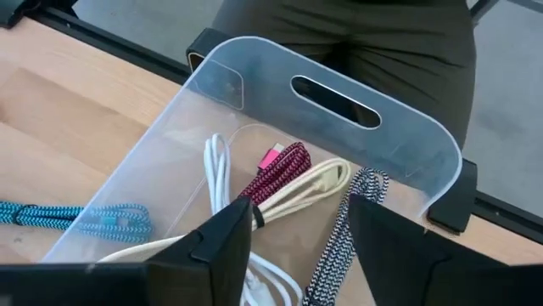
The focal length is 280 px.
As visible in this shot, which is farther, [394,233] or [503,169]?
[503,169]

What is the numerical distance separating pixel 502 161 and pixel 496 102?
28.6 cm

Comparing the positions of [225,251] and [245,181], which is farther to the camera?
[245,181]

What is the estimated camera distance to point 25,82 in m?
0.224

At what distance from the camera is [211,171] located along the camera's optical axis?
0.174m

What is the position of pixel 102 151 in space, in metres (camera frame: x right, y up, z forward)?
(-0.129, 0.003, 0.205)

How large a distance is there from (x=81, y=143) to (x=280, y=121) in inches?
5.97

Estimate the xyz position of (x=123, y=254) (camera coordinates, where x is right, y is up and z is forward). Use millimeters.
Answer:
(-95, -62, 172)

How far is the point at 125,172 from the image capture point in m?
0.199

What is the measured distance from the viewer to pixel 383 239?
3.09 inches

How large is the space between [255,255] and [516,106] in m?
1.546

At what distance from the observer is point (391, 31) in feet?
1.642

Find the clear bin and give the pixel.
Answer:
[399, 153]

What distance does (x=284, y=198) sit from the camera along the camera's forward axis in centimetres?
17.5

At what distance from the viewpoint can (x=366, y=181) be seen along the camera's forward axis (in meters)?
0.189

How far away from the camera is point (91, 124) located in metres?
0.213

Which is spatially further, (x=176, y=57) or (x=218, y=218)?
(x=176, y=57)

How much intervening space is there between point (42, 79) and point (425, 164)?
0.982 ft
